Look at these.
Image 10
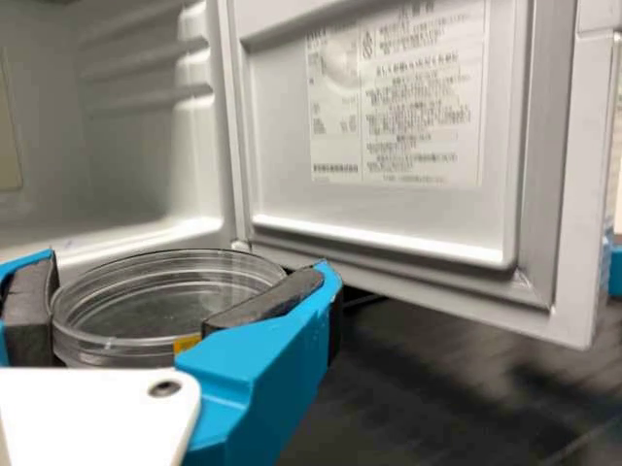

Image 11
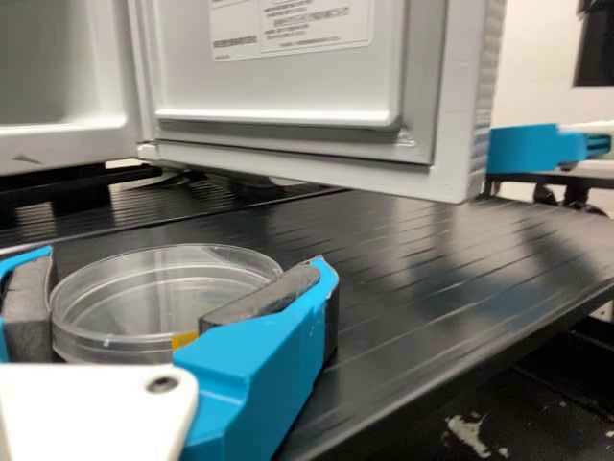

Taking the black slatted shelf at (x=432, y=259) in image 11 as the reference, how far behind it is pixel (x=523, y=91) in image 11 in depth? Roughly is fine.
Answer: 771 millimetres
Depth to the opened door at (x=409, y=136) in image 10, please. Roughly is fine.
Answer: 287 millimetres
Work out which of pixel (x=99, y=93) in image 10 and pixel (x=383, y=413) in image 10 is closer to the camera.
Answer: pixel (x=383, y=413) in image 10
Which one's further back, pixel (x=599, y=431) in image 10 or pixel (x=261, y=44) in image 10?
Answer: pixel (x=261, y=44) in image 10
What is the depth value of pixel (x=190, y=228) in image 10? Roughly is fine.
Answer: 461 millimetres
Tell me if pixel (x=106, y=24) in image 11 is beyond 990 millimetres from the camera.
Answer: no
